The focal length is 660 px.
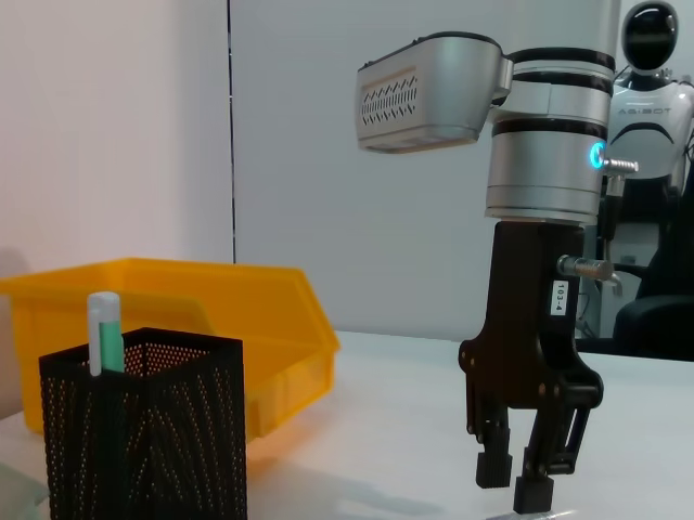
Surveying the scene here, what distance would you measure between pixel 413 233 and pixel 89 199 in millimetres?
360

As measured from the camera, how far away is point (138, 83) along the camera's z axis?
68.9 cm

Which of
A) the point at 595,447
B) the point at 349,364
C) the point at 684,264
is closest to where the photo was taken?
the point at 595,447

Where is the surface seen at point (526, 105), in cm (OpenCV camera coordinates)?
(8.3, -7.0, 29.6)

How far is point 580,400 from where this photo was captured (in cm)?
30.1

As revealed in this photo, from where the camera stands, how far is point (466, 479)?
0.429 metres

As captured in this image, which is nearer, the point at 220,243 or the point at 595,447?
the point at 595,447

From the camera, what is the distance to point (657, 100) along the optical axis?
2007 mm

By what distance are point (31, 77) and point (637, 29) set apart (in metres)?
1.802

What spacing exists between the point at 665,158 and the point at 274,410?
6.462ft

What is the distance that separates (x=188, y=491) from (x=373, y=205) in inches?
20.56

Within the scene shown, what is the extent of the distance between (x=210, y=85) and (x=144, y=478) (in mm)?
596

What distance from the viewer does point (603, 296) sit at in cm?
236.3

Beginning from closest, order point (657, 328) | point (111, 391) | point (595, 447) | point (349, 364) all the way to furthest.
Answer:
point (111, 391) < point (595, 447) < point (349, 364) < point (657, 328)

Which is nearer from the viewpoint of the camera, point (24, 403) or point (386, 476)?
point (386, 476)

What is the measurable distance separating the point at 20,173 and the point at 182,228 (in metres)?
0.227

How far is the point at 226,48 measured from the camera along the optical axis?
821 mm

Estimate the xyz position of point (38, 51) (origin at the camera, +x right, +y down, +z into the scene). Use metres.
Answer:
(-0.259, -0.182, 0.573)

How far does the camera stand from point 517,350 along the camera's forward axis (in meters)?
0.319

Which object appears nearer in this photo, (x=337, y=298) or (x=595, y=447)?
(x=595, y=447)

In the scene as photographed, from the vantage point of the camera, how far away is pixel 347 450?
0.472 metres

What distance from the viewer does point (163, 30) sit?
72.0cm

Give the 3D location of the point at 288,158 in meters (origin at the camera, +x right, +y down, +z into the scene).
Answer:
(-0.063, -0.129, 0.820)
